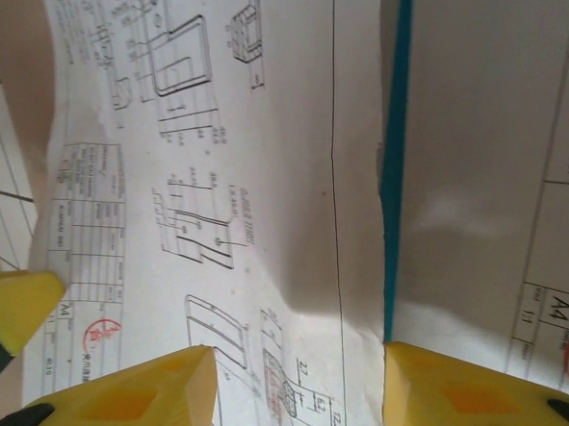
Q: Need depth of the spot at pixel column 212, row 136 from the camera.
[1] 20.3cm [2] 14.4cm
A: [2] 14.4cm
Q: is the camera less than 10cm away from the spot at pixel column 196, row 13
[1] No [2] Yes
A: [1] No
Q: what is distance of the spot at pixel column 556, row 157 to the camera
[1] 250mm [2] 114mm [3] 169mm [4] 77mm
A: [4] 77mm
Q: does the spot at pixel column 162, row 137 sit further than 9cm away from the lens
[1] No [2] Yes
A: [2] Yes
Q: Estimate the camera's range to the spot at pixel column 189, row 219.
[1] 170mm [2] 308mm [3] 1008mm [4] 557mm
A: [1] 170mm
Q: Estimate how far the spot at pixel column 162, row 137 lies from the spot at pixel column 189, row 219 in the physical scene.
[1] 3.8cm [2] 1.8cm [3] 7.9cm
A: [1] 3.8cm
